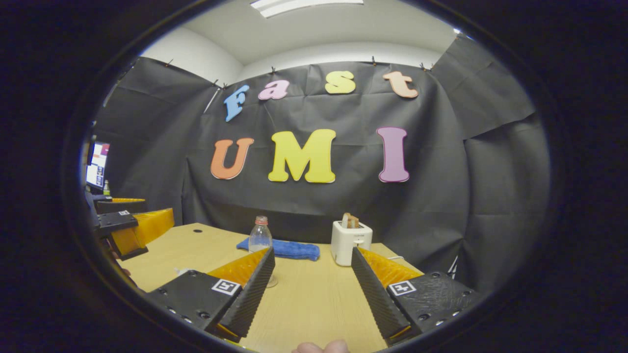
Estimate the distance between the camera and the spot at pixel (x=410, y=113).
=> Approx. 689 millimetres
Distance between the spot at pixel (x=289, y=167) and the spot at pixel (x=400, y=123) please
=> Approx. 660 millimetres
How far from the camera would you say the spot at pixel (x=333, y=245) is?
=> Approx. 624 millimetres
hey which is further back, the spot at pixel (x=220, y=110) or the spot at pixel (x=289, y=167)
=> The spot at pixel (x=220, y=110)
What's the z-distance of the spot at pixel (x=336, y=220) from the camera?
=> Approx. 735 millimetres
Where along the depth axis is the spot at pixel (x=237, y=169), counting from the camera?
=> Approx. 915 millimetres
